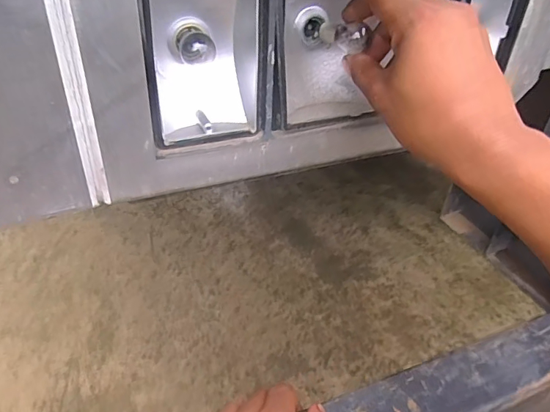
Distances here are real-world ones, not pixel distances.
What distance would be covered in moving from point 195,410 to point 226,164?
2.277 ft

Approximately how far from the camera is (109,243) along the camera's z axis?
3.959ft

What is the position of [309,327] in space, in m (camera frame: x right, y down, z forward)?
(0.080, 0.279, 1.043)

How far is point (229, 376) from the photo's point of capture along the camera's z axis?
93.6 cm

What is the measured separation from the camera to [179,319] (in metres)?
1.032

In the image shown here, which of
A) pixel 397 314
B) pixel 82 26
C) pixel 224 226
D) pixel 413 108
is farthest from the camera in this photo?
pixel 224 226

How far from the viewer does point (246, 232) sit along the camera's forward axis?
1.276 m

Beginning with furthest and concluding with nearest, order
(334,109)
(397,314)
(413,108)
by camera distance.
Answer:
1. (397,314)
2. (334,109)
3. (413,108)

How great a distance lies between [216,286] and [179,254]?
148 mm

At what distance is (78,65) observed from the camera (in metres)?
0.258

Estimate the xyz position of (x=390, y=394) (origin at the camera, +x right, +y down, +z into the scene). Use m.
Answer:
(0.096, 0.157, 0.378)

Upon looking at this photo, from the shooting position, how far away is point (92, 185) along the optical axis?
30.4cm

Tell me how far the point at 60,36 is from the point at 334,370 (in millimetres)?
873

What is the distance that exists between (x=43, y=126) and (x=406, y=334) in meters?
0.952

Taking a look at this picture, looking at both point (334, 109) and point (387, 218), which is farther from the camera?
point (387, 218)

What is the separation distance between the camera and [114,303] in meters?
1.054

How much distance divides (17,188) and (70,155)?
0.122ft

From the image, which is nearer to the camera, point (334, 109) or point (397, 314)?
point (334, 109)

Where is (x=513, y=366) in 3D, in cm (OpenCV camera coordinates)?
(21.3, 14.3, 40.4)

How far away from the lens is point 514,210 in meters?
0.255

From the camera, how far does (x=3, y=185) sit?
0.275 m

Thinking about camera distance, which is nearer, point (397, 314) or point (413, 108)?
point (413, 108)

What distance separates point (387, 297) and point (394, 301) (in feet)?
0.062
